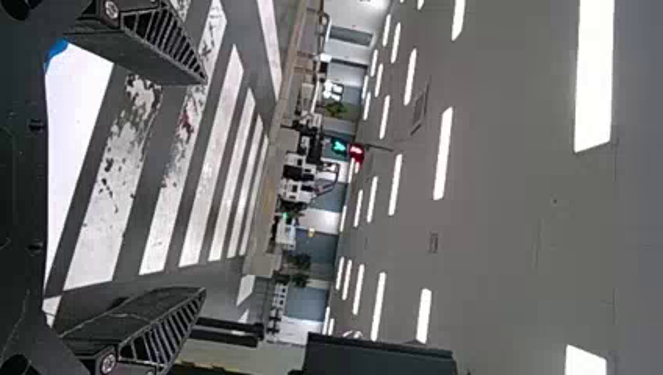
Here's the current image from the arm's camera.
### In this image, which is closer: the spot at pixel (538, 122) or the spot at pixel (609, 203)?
The spot at pixel (609, 203).

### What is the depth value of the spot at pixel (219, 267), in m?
Maybe 4.45 m.

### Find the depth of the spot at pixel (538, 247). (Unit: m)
The spot at pixel (538, 247) sits about 2.38 m away.

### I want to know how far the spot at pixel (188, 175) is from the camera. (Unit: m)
2.86 m.

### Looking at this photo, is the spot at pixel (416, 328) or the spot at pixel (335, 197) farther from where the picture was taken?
It would be the spot at pixel (335, 197).

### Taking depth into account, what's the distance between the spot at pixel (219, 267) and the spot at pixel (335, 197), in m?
Approximately 9.18 m.

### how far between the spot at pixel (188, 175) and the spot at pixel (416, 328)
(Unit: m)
roughly 3.35 m

